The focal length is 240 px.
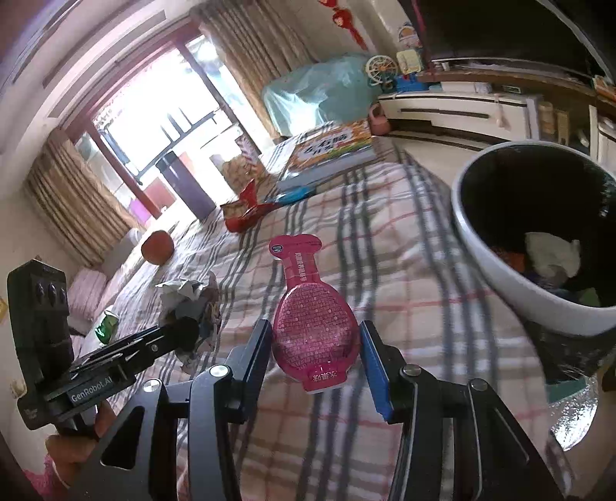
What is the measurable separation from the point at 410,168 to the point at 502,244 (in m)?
0.139

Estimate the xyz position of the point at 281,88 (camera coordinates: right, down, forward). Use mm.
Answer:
(-298, -1634, 1741)

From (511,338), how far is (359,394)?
3.73 inches

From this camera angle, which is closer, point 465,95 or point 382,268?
point 382,268

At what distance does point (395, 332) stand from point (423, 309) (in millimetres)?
23

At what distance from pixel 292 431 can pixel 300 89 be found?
217.2 cm

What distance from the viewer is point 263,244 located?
29.1cm

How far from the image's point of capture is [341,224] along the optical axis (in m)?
0.226

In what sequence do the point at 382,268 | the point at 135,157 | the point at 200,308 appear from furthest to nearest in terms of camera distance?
the point at 135,157
the point at 382,268
the point at 200,308

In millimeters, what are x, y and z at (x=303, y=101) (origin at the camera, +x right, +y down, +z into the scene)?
(-76, -1269, 1530)

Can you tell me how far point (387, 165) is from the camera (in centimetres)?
26.0

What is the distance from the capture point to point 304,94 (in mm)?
1553

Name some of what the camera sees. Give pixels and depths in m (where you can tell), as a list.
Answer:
- orange fruit (158, 247): 0.492 m
- green can (106, 324)
- white tissue (554, 254)
- pink jelly pouch (312, 320): 0.113 m
- bin (474, 247): 0.123 m
- wrapper (189, 297): 0.150 m

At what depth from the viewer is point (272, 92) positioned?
5.859ft

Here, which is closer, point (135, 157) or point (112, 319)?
point (112, 319)

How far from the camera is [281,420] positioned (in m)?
0.136

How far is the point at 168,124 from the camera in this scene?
9.084ft

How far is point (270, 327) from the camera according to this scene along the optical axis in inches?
4.39
